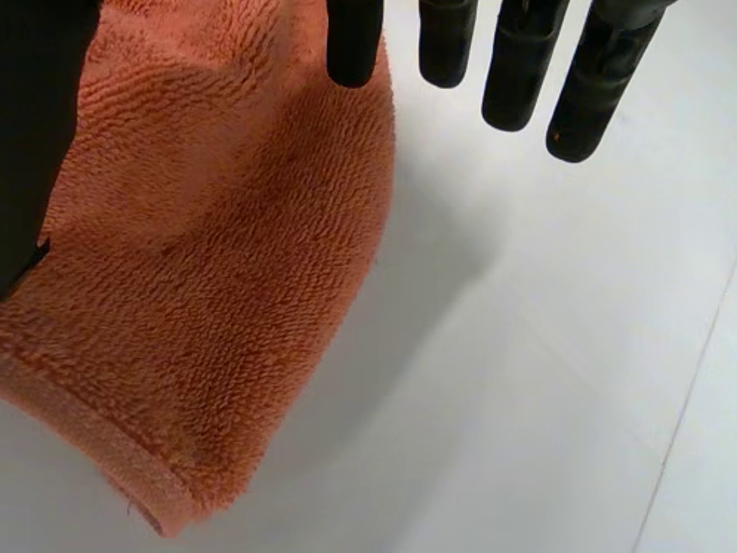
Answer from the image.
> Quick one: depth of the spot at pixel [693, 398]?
The camera sees the spot at pixel [693, 398] at a depth of 9.2 in.
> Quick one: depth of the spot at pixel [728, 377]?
The camera sees the spot at pixel [728, 377] at a depth of 9.9 in.
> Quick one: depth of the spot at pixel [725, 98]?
The camera sees the spot at pixel [725, 98] at a depth of 15.3 in.
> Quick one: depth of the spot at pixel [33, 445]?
The camera sees the spot at pixel [33, 445] at a depth of 4.9 in.
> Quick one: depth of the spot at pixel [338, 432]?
The camera sees the spot at pixel [338, 432] at a depth of 6.2 in.
